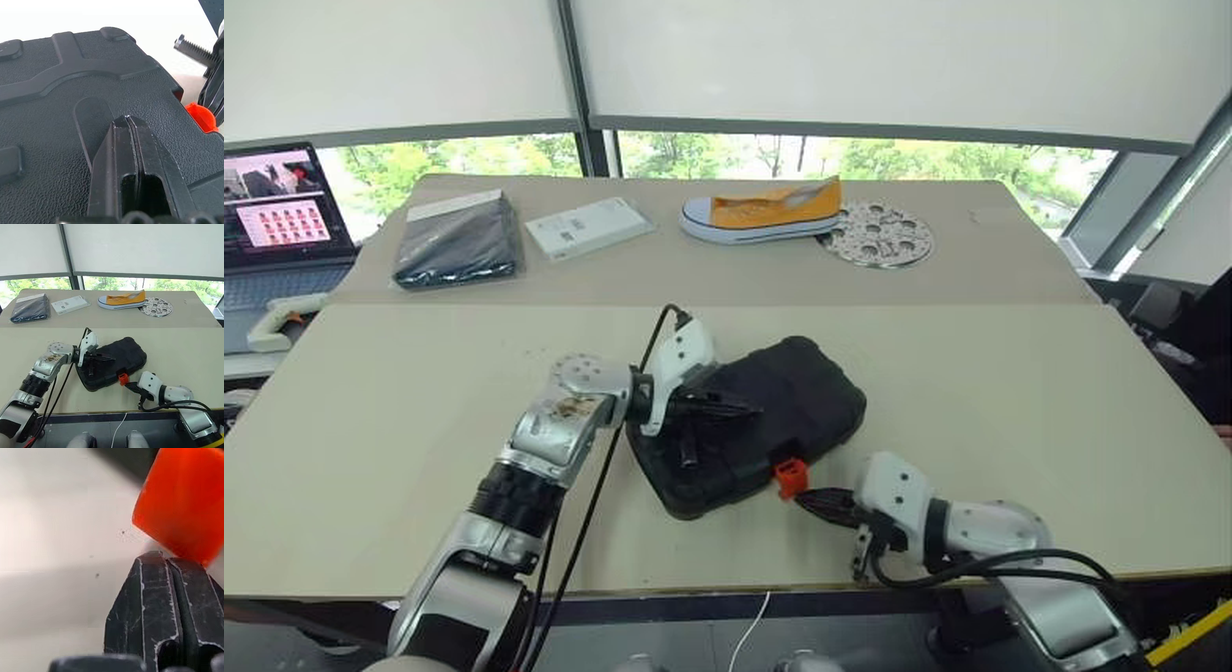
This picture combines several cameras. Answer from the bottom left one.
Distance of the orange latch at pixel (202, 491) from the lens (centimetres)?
8.2
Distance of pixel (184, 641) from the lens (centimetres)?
6.5
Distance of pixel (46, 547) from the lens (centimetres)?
11.5
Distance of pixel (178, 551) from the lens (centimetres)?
9.6
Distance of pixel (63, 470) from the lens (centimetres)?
13.1
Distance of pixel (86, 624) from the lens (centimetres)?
10.2
